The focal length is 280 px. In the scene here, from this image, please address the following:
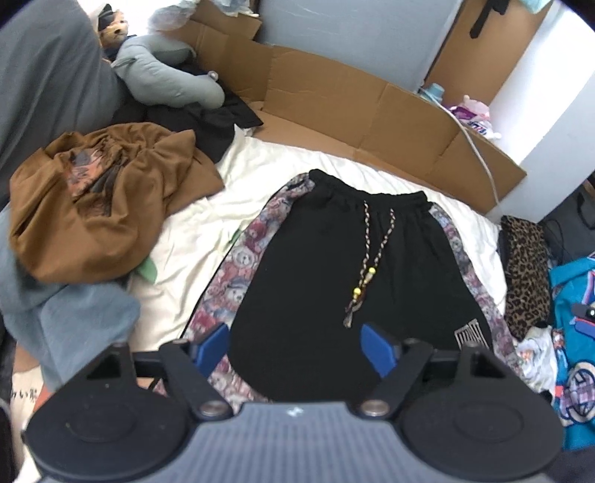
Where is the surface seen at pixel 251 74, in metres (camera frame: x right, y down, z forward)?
(-0.115, -0.498, 0.602)

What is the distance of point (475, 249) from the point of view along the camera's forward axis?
57.2 centimetres

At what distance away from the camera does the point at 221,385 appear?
0.341 m

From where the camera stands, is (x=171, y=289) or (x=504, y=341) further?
(x=504, y=341)

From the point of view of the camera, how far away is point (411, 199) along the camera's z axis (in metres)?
0.553

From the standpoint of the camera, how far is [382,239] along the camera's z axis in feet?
1.646

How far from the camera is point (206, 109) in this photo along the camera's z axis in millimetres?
478

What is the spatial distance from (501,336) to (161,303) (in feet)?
2.214

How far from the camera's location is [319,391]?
0.363m

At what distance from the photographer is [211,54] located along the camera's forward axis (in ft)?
1.762

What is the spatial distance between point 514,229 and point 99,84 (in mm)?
1017

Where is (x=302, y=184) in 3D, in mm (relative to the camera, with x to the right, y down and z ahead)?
(15, -143, 505)

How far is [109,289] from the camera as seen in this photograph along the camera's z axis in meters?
0.295

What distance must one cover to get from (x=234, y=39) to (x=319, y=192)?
464mm

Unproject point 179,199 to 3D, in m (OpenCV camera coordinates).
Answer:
(-0.200, -0.106, 0.440)

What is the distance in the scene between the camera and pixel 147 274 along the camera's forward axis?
378mm

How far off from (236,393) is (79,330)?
0.235 meters

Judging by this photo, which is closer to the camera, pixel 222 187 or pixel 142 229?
pixel 142 229

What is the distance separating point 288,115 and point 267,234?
42.1cm

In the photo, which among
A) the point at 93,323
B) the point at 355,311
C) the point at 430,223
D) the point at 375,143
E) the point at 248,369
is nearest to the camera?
the point at 93,323

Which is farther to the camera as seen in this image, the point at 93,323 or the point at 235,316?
the point at 235,316

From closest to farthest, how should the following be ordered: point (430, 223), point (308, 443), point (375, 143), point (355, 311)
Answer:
point (308, 443) < point (355, 311) < point (430, 223) < point (375, 143)

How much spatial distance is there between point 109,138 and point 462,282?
748mm
